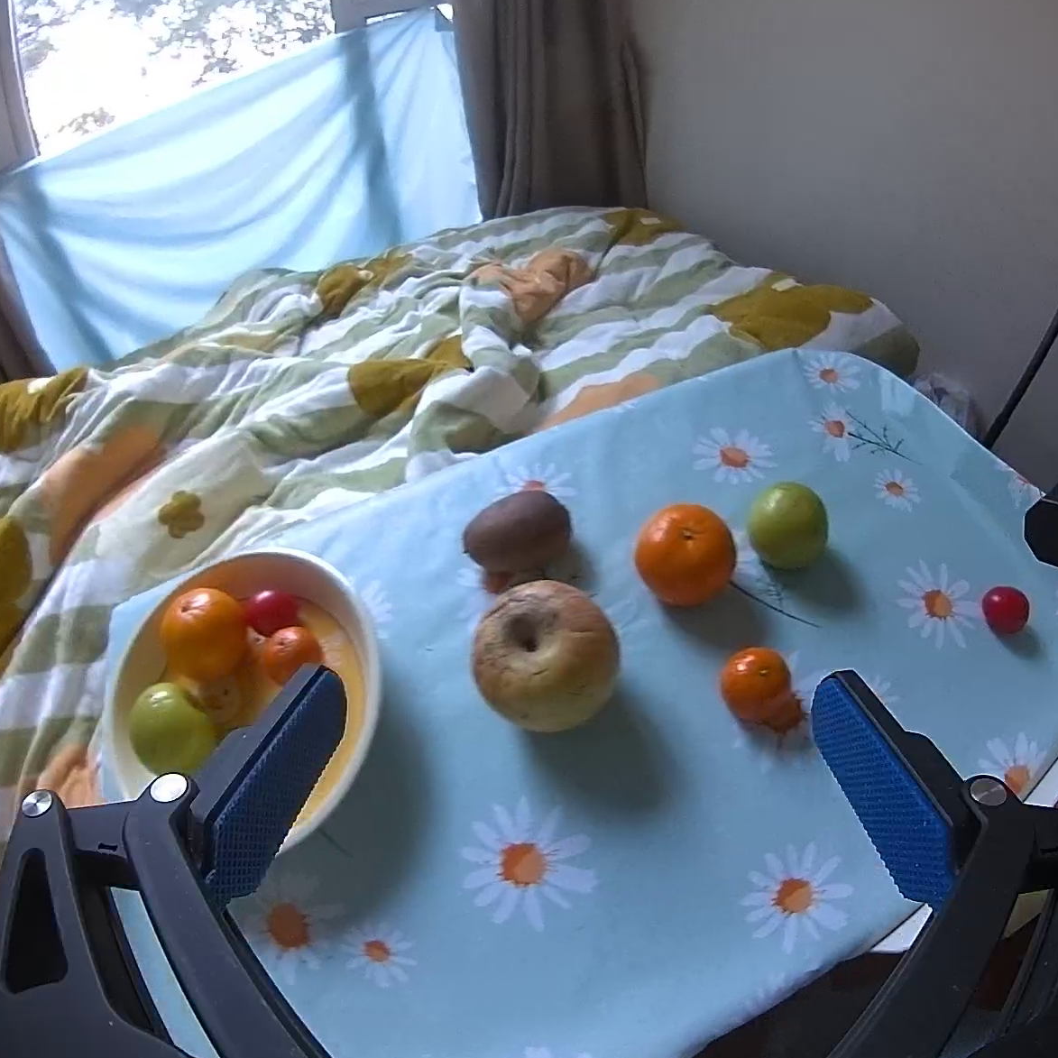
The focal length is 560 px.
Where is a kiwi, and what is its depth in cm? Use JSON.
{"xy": [516, 527], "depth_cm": 32.5}
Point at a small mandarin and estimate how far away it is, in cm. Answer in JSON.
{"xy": [755, 683], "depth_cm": 25.4}
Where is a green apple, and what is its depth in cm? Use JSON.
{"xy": [786, 525], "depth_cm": 30.4}
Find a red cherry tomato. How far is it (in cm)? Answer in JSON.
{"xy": [1006, 608], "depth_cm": 27.2}
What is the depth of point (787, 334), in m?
0.693
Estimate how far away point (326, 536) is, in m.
0.369
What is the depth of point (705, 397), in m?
0.448
